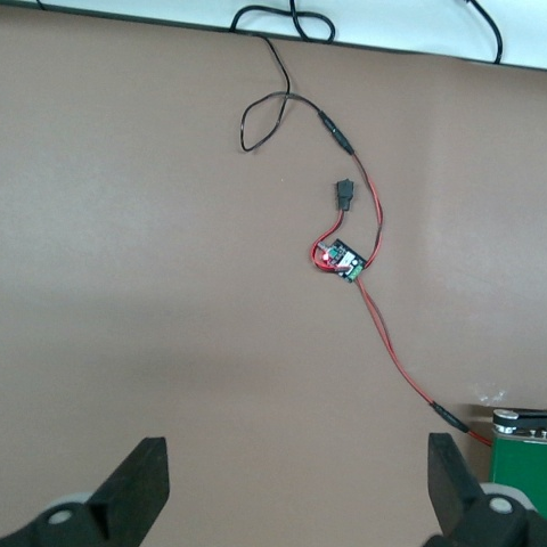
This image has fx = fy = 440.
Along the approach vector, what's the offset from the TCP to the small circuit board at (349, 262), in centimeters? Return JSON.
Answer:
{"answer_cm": 40.1}
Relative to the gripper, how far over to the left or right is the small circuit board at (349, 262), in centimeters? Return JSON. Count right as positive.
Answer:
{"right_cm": 3.6}
